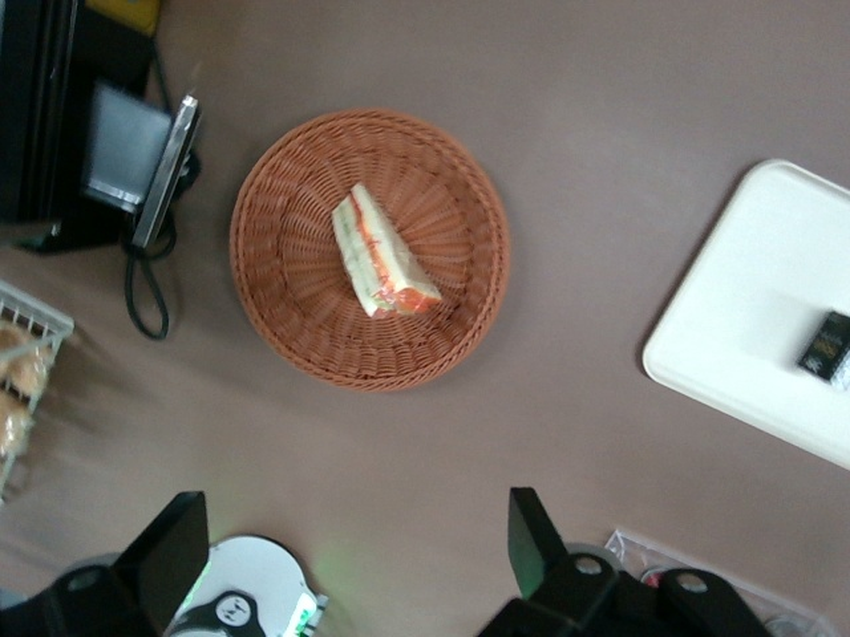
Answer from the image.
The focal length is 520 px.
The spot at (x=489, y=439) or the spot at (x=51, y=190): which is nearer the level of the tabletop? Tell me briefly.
Of the spot at (x=489, y=439) and the spot at (x=51, y=190), the spot at (x=489, y=439) is lower.
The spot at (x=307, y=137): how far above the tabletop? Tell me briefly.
Measured up from the tabletop, the spot at (x=307, y=137) is at 5.1 cm.
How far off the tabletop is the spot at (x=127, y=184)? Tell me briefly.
Measured up from the tabletop, the spot at (x=127, y=184) is at 6.2 cm.
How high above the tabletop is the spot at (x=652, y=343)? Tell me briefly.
The spot at (x=652, y=343) is 0.0 cm above the tabletop.
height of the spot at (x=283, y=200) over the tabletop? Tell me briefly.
The spot at (x=283, y=200) is 2.1 cm above the tabletop.
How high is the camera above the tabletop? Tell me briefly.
The lens's height over the tabletop is 58.7 cm.
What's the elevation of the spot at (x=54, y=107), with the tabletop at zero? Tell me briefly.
The spot at (x=54, y=107) is 13.4 cm above the tabletop.
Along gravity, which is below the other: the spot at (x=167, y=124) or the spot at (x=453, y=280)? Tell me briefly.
The one that's lower is the spot at (x=453, y=280).
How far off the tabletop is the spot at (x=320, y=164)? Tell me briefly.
The spot at (x=320, y=164) is 1.9 cm above the tabletop.
